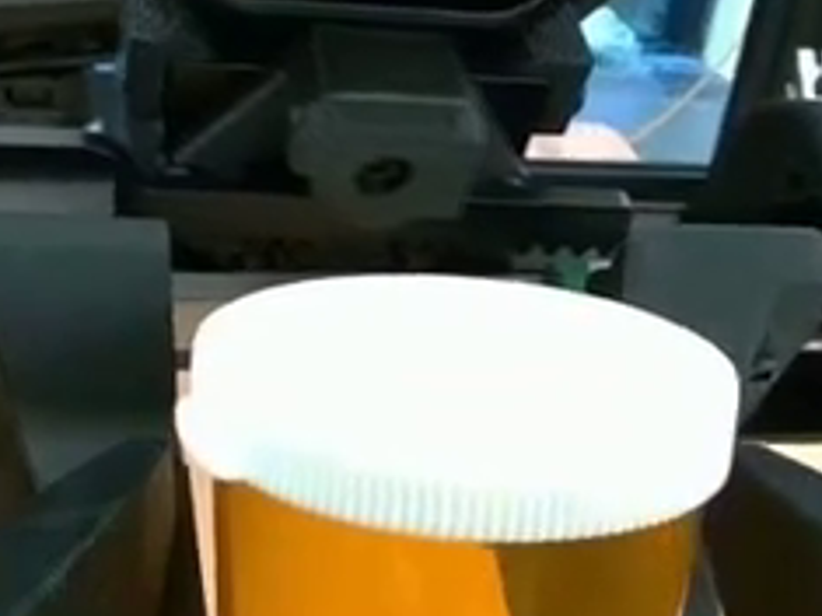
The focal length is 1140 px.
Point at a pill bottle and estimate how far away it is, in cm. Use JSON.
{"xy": [456, 435], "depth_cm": 8.2}
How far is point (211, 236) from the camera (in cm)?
14.1
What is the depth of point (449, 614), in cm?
8.1
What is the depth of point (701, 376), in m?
0.092
